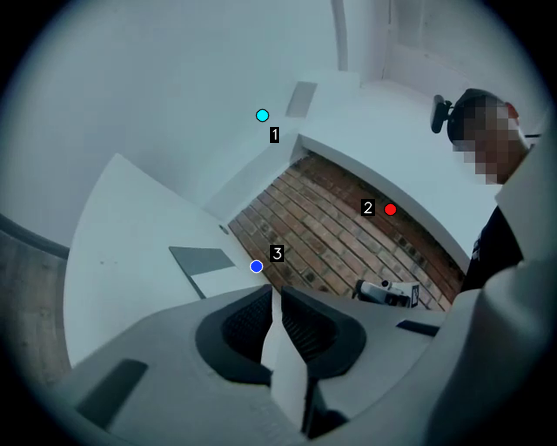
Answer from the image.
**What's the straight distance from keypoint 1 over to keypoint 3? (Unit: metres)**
Close to 0.706 m.

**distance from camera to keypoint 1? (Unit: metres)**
Its depth is about 0.522 m.

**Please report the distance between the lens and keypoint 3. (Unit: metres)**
Keypoint 3 sits about 0.573 m away.

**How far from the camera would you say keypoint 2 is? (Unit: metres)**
It's roughly 0.533 m from the lens.

